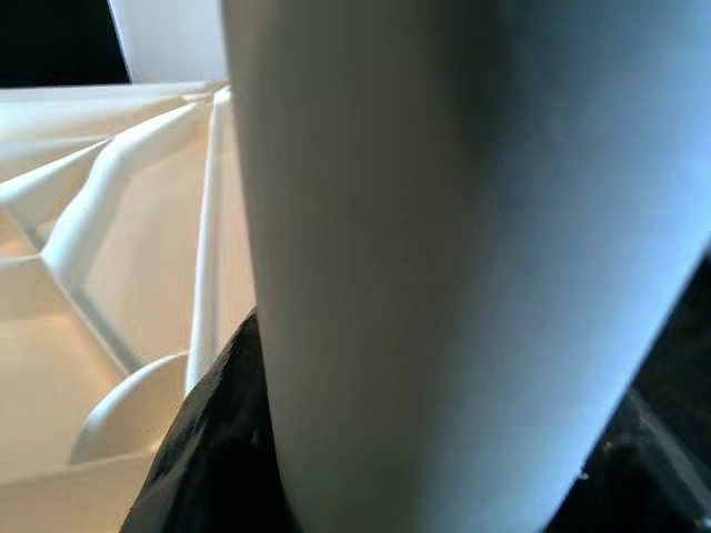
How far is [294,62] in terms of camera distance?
44 millimetres

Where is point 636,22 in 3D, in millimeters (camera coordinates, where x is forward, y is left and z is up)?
(39, -24, 21)

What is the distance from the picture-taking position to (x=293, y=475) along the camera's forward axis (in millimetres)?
61

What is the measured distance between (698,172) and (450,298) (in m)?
0.03

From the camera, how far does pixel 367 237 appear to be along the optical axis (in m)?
0.05

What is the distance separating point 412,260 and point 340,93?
0.060 ft

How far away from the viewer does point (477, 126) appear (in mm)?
41

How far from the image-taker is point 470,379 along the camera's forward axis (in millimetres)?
53

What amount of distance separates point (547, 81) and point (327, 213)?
0.080 feet

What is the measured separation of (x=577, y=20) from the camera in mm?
39

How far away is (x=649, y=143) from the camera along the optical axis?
0.142 feet

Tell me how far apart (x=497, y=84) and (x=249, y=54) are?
2.5 centimetres

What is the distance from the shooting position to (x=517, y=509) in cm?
5.7

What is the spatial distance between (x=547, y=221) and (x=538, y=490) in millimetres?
36

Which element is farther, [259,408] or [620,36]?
[259,408]

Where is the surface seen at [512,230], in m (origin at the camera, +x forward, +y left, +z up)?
(0.046, -0.016, 0.003)

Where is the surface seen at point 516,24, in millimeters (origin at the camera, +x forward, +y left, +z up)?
(39, -14, 20)

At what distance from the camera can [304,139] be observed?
47 millimetres
